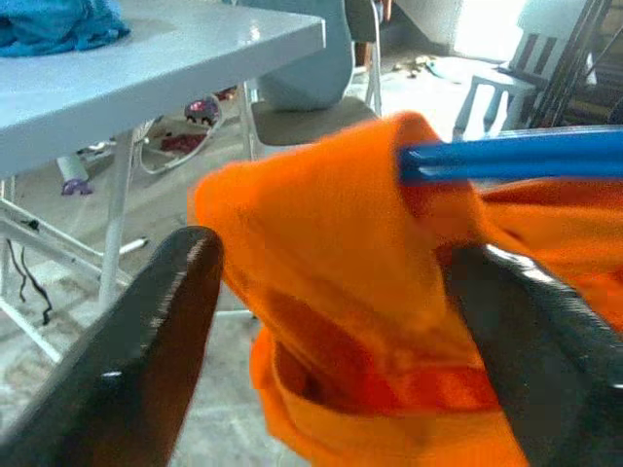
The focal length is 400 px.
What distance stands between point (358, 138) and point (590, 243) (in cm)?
7.8

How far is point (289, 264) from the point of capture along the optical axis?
116 mm

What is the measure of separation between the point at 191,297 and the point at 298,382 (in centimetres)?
10.6

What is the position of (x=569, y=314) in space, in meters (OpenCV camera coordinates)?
(0.042, 0.014, 0.066)

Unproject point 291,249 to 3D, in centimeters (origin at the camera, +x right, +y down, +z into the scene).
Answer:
(-0.7, 0.5, 11.1)

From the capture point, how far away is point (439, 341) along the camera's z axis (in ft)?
0.40

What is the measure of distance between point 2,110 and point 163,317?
1.374 ft

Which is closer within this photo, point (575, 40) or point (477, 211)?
point (477, 211)

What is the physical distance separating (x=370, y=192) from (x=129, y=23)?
26.30 inches

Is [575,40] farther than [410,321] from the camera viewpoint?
Yes

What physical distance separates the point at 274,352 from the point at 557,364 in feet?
0.40

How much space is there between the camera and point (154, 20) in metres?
0.62

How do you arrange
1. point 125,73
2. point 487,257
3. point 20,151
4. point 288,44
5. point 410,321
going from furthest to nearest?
point 288,44, point 125,73, point 20,151, point 410,321, point 487,257

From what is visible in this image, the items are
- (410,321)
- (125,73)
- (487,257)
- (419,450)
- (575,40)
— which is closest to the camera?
(487,257)

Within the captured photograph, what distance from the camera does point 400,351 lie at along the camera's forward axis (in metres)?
0.14

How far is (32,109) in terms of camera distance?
365 mm

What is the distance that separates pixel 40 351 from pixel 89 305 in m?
0.15

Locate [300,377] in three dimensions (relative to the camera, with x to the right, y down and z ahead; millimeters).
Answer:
(-7, 62, 167)

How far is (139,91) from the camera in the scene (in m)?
0.42

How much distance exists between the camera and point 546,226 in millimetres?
116

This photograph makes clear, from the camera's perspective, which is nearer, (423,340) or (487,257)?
(487,257)

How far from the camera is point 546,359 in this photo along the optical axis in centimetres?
6.6

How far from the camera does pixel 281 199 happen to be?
10.1cm
